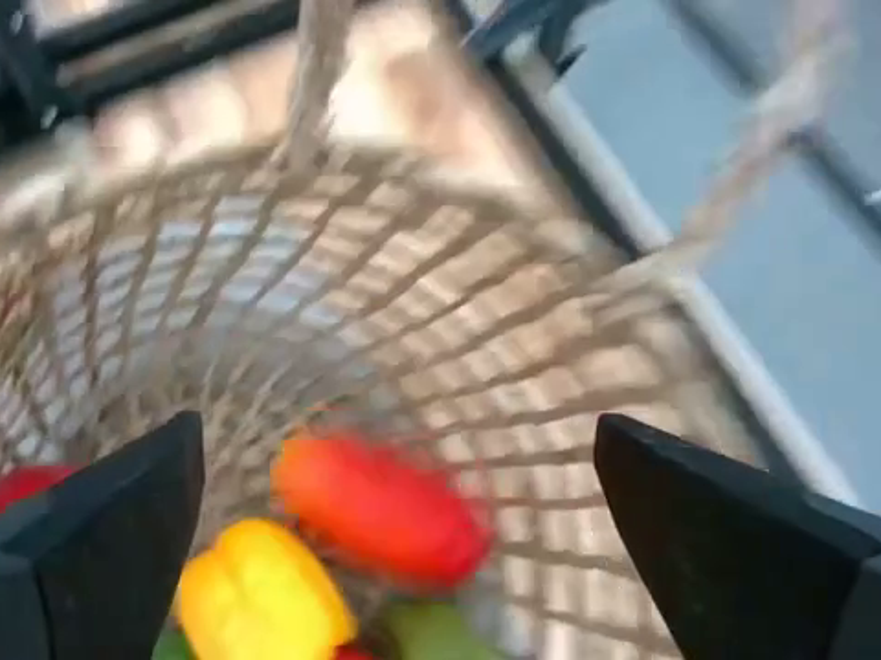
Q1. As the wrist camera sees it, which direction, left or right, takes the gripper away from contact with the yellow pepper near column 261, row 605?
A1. Right

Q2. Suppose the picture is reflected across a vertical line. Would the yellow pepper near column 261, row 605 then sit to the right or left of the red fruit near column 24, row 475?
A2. Left

